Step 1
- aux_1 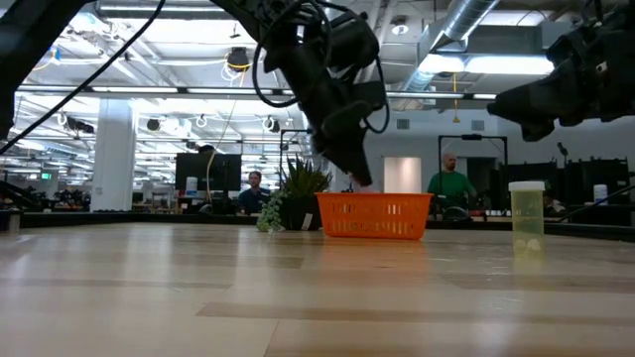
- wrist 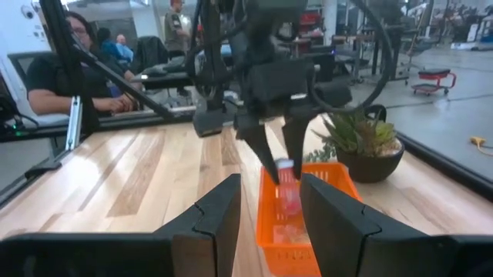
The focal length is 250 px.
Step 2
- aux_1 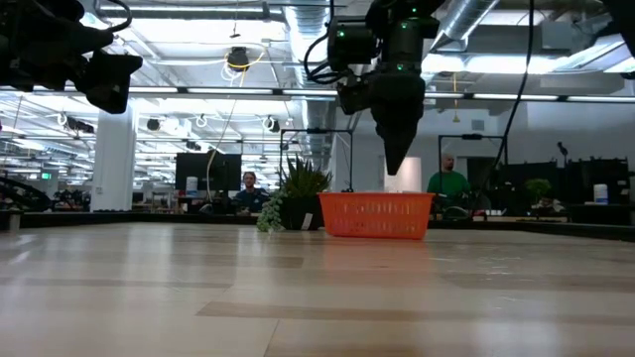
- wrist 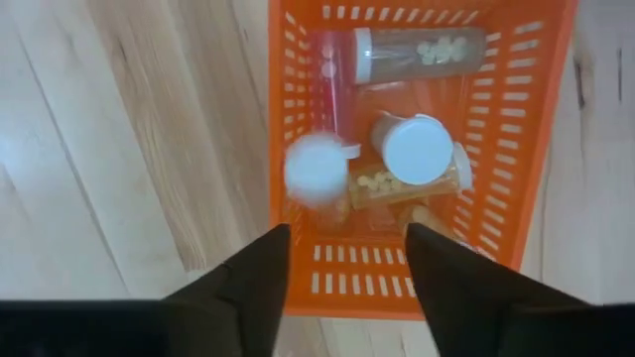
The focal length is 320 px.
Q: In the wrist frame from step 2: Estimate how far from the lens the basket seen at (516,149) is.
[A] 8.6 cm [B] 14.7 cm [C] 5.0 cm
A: B
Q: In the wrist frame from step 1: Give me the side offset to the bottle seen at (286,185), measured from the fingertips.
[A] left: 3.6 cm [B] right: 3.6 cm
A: B
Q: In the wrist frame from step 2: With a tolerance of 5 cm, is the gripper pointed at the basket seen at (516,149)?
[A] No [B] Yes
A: A
